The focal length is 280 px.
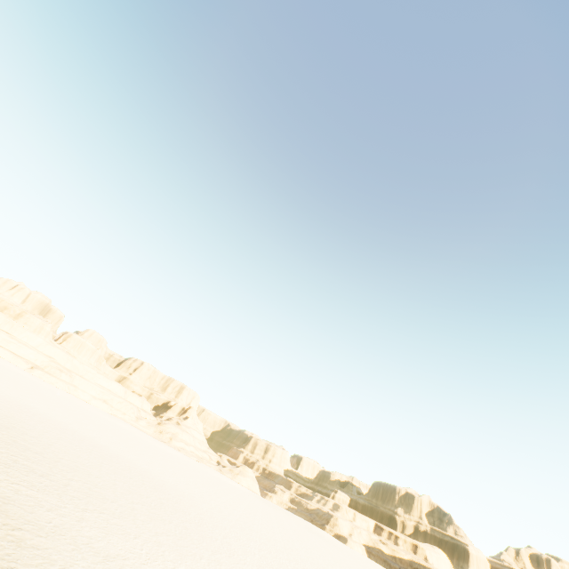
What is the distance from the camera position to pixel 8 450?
1377cm

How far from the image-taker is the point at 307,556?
29.3 m

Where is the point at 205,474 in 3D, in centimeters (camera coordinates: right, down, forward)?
(-1719, 4147, 6216)

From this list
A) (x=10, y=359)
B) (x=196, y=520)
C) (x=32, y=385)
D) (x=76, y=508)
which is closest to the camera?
(x=76, y=508)

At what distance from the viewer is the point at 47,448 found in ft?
57.5

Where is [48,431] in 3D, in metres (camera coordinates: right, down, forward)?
(-18.27, 11.39, 22.02)

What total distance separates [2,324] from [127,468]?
2969 inches

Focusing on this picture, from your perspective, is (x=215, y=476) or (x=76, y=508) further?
(x=215, y=476)

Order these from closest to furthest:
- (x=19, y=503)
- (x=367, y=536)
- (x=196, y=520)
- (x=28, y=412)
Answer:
1. (x=19, y=503)
2. (x=196, y=520)
3. (x=28, y=412)
4. (x=367, y=536)

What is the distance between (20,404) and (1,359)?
4973 centimetres

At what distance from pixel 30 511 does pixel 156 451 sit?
173ft

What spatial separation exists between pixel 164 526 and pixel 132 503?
2.40 m

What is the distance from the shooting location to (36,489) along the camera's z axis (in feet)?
37.0

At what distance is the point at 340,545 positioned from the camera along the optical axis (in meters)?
61.7

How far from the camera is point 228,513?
29609 millimetres

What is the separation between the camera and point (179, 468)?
46000 mm

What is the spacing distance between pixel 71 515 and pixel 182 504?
14.4m

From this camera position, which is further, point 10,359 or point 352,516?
point 352,516

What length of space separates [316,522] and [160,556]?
83.0 m

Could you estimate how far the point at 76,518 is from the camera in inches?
422

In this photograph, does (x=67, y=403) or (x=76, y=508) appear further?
(x=67, y=403)

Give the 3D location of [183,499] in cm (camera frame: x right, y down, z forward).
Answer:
(-867, 1844, 2444)

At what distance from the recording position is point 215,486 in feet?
158
